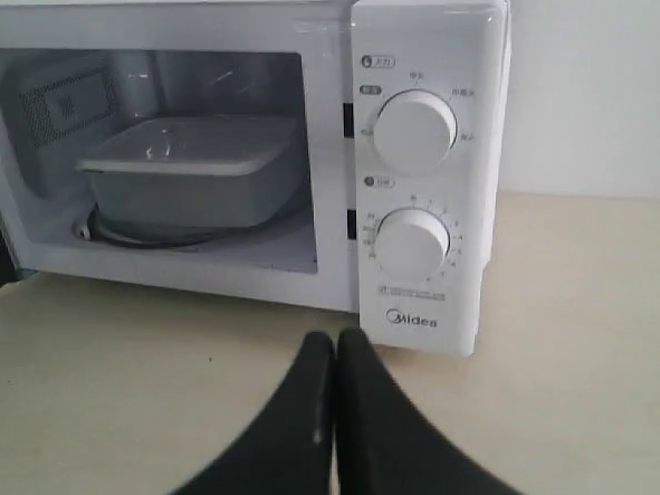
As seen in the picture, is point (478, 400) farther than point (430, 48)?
Yes

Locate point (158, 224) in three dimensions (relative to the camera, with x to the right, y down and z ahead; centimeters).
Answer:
(-15.5, -2.1, 50.0)

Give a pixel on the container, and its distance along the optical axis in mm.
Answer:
(194, 170), 452 mm

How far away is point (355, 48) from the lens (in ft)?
0.986

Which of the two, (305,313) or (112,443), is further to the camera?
(305,313)

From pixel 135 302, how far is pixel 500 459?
1.081 ft

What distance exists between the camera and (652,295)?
1.505ft

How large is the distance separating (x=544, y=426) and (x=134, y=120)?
55.0 centimetres

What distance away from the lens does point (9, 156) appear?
0.481m

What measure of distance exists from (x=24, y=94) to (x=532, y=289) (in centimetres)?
49.4

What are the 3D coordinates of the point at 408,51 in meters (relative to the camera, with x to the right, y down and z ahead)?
(0.042, -0.105, 0.293)

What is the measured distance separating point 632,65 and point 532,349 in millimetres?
323

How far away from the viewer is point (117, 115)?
64.1cm

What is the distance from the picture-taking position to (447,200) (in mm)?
327

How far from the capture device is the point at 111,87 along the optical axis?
62.6 centimetres

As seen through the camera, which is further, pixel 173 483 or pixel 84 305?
pixel 84 305

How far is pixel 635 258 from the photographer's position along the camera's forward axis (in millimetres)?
509

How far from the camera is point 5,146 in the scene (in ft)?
1.557
